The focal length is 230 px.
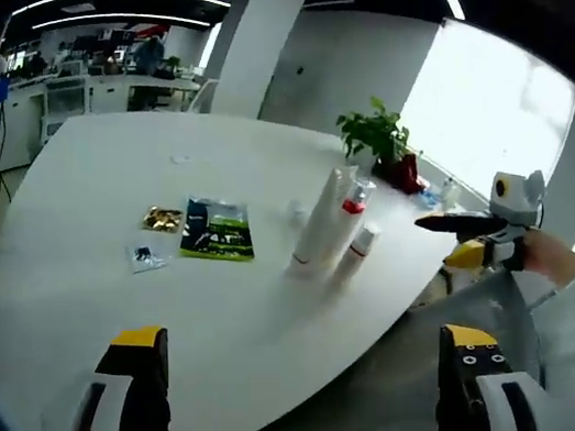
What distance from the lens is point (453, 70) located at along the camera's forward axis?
1670mm

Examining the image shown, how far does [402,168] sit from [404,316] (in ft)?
2.880

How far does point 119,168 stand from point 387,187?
1.027m

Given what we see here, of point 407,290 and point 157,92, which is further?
point 157,92

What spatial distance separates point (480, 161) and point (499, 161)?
0.711ft

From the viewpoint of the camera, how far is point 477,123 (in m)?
1.632

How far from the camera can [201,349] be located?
216mm

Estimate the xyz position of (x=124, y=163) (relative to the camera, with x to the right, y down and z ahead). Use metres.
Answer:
(-0.409, -0.134, 0.469)

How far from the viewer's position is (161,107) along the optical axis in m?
2.835

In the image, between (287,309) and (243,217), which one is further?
(243,217)

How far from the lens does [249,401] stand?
0.180 meters

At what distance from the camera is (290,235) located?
0.446 meters

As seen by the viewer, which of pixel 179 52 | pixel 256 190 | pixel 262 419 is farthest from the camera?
pixel 179 52

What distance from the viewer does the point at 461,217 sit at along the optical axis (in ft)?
0.886

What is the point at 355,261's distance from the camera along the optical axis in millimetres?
327

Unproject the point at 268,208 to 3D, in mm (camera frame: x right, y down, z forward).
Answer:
(-41, -16, 506)

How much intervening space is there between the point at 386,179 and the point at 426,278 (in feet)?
2.427

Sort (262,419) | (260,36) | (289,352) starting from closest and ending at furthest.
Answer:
(262,419)
(289,352)
(260,36)

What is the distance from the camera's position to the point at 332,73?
2730 millimetres

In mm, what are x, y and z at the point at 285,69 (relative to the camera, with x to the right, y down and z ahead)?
(-75, -2373, 3267)

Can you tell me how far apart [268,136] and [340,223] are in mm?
793

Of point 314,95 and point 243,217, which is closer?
point 243,217

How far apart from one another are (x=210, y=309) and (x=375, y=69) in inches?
119.76
